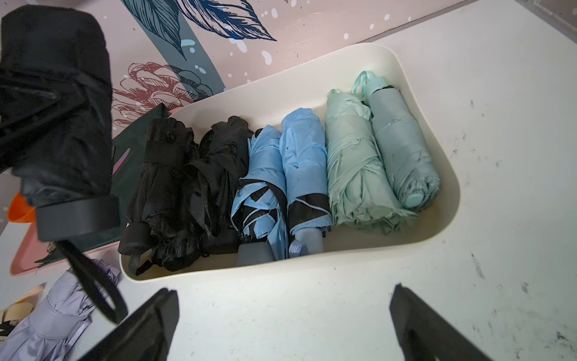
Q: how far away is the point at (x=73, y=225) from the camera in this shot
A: 5.6 in.
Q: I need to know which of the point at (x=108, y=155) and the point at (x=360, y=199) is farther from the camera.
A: The point at (x=360, y=199).
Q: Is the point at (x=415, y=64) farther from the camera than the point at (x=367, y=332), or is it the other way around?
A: The point at (x=415, y=64).
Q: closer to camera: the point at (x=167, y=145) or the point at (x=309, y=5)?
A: The point at (x=167, y=145).
